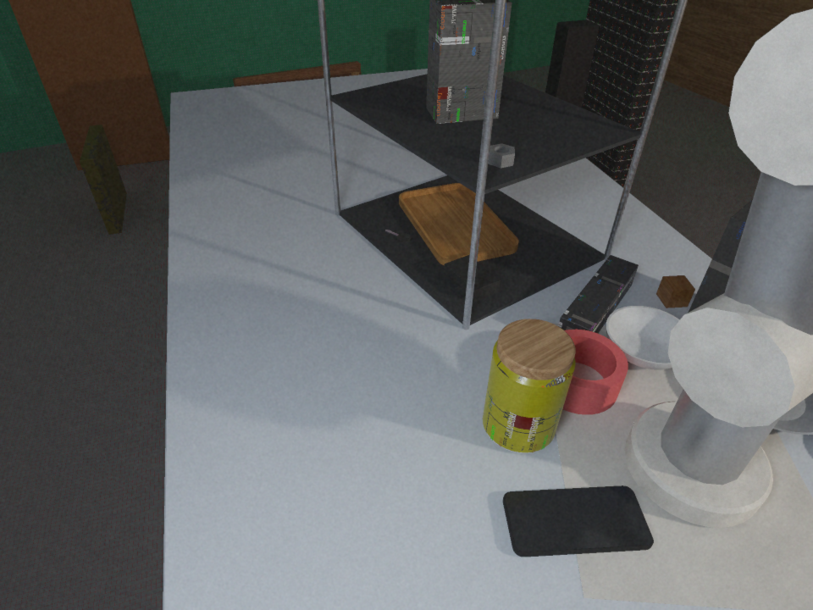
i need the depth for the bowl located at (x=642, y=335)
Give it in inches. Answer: ~31.1 inches
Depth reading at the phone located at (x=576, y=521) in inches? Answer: ~22.4 inches
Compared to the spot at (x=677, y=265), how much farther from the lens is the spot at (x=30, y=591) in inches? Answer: ~17.6 inches
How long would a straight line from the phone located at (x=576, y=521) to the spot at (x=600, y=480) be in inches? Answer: ~2.6 inches
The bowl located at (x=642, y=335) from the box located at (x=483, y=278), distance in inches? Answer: ~9.5 inches
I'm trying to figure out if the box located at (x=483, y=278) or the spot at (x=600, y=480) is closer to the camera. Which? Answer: the spot at (x=600, y=480)
